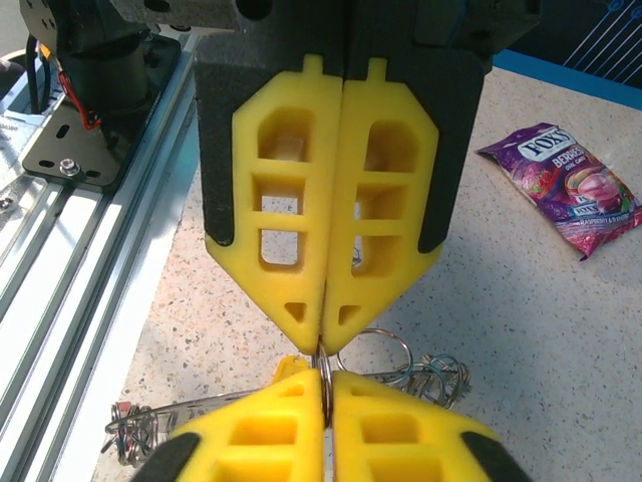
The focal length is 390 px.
Camera-to-point at (81, 94) range?
=> roughly 31.0 centimeters
Camera-to-point at (618, 70) range?
=> roughly 61.9 centimeters
Camera-to-point at (344, 269) range?
=> roughly 8.8 centimeters
Camera-to-point at (168, 216) range?
=> roughly 32.2 centimeters
Camera-to-point at (170, 262) range?
=> roughly 29.8 centimeters
Camera-to-point at (183, 67) range?
=> roughly 40.9 centimeters
camera to the point at (4, 114) distance pls
=> roughly 32.6 centimeters
